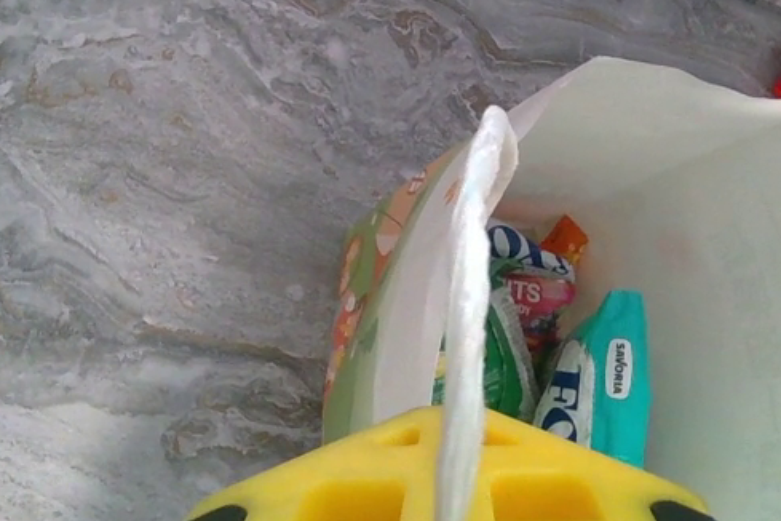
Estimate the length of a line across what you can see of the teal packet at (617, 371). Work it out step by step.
Actual size: about 3.9 cm
Edges: (560, 350), (649, 384)
Size in the image = sqrt((649 - 560)^2 + (384 - 350)^2) = 95 px
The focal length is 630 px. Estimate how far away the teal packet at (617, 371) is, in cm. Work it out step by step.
Distance = focal length * actual size / size in the image = 630 * 3.9 / 95 = 25.9 cm
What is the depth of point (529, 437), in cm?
7.7
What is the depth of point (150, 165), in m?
0.375
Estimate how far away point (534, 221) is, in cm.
37.1
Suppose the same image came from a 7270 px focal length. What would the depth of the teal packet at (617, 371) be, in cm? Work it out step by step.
Distance = focal length * actual size / size in the image = 7270 * 3.9 / 95 = 298.5 cm
